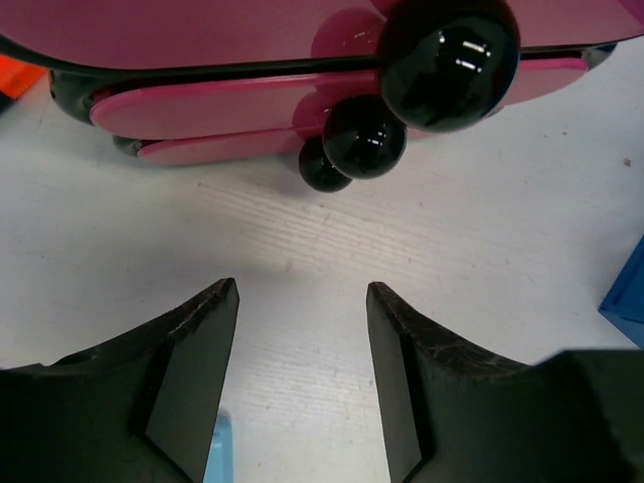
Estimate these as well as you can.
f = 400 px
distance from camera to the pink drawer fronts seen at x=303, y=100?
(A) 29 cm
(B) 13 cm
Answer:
B
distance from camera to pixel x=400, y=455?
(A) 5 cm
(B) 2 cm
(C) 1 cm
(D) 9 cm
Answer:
D
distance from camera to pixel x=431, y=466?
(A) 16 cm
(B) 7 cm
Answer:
B
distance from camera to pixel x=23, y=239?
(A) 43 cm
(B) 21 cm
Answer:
B
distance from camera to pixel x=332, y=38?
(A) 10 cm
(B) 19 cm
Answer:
A
